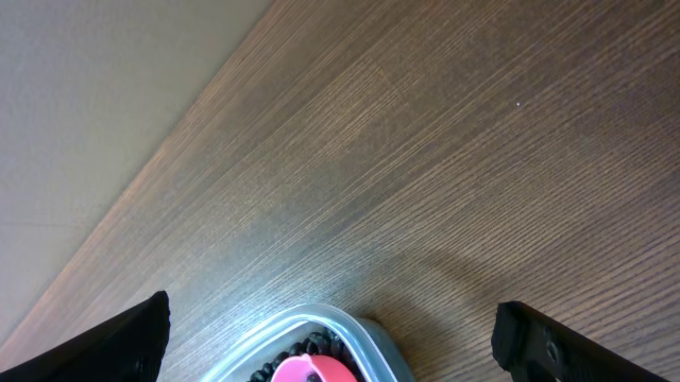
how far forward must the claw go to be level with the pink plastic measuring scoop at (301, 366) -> 80 mm ahead.
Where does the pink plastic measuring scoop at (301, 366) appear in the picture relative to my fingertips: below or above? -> The pink plastic measuring scoop at (301, 366) appears below the fingertips in the picture.
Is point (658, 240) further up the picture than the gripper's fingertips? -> Yes.
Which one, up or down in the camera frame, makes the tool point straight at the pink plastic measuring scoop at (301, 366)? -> Camera frame says down.
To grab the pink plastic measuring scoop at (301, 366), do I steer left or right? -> Confirmed: left.
